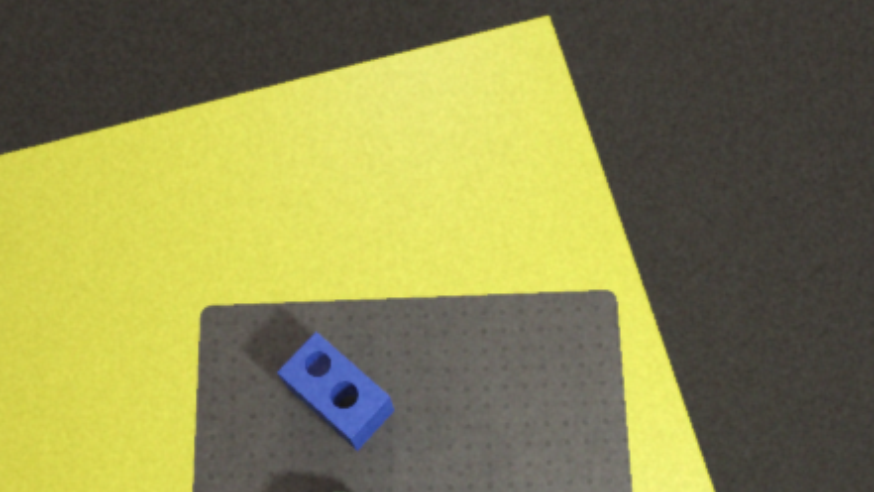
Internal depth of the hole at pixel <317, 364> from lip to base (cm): 2.1 centimetres
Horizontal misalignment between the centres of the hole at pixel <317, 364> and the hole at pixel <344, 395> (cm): 3.5 centimetres
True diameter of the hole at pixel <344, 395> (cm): 2.4 centimetres
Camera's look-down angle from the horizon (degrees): 70 degrees
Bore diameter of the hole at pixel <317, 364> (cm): 2.2 centimetres
